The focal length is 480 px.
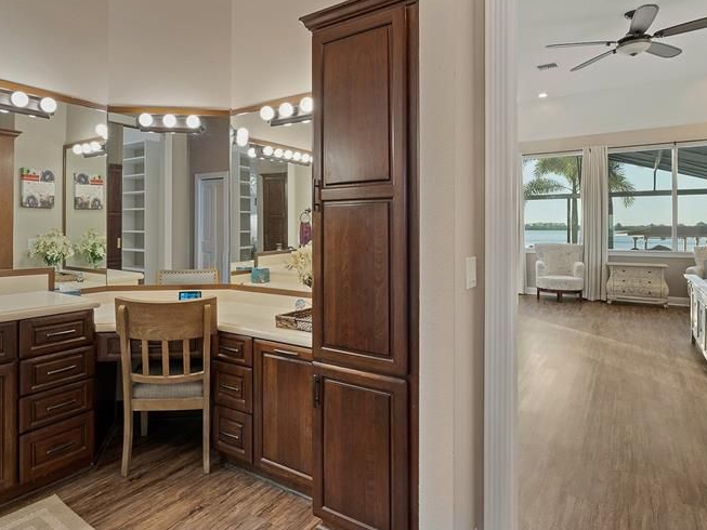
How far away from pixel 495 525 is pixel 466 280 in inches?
38.3

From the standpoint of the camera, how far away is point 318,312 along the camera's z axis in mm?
2182

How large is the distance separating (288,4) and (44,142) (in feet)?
5.87

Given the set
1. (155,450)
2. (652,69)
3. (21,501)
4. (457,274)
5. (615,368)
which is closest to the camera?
(457,274)

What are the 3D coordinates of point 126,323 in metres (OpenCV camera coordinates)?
(-1.19, 0.31, 2.42)

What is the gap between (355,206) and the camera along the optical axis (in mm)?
2047

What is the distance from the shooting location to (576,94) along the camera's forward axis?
28.4 ft

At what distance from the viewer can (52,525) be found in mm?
2139

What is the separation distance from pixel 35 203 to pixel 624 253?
875cm

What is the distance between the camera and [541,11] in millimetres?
4992

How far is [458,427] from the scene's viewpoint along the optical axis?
6.23 ft

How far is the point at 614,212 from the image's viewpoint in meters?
8.82

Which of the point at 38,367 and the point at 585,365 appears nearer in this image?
the point at 38,367

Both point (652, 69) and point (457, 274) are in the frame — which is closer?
point (457, 274)

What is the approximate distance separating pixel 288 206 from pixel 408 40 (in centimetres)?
147

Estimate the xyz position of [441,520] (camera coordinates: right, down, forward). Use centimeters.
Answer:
(30, 92, 191)

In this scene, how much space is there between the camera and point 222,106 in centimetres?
327

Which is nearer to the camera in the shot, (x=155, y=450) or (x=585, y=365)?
(x=155, y=450)

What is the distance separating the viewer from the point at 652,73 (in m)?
7.47

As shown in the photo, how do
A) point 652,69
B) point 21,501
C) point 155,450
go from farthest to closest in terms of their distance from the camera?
point 652,69, point 155,450, point 21,501

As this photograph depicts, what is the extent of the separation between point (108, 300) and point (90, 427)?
0.91 m

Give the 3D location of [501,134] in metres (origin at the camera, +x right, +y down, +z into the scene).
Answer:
(0.56, -0.51, 1.93)

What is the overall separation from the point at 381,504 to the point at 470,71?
176 centimetres
